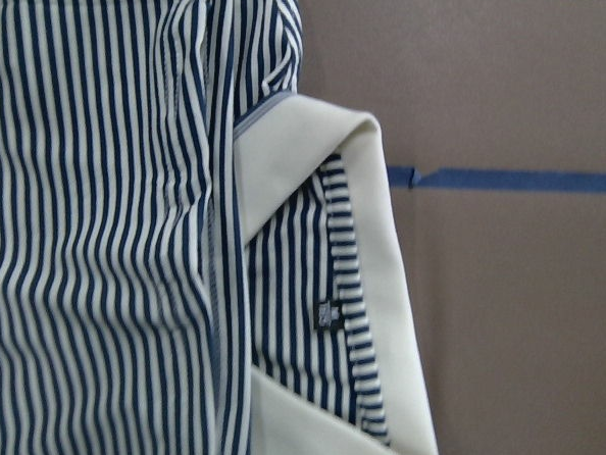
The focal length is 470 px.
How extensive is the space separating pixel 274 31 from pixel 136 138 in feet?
0.256

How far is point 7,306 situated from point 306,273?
0.131m

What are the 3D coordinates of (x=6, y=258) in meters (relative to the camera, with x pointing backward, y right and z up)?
(-0.208, -0.131, -0.014)

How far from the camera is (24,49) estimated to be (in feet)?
0.673

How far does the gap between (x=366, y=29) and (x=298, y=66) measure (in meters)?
0.037

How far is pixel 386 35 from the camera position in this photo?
0.219 metres

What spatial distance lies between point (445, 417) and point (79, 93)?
220 millimetres

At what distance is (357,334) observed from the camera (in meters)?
0.204

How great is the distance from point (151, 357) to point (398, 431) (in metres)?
0.111

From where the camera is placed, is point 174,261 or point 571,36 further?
point 571,36

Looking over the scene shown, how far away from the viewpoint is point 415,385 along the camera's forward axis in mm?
204

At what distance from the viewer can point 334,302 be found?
20.6cm

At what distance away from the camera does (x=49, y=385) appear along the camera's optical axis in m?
0.205

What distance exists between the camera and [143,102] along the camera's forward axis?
21.0 centimetres

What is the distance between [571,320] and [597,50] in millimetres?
127

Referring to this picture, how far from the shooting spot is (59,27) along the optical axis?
207 mm

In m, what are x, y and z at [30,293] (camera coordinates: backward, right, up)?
(-0.203, -0.118, -0.028)

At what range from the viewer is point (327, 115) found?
0.201 metres

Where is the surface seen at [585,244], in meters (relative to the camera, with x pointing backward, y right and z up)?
(-0.217, 0.130, -0.008)
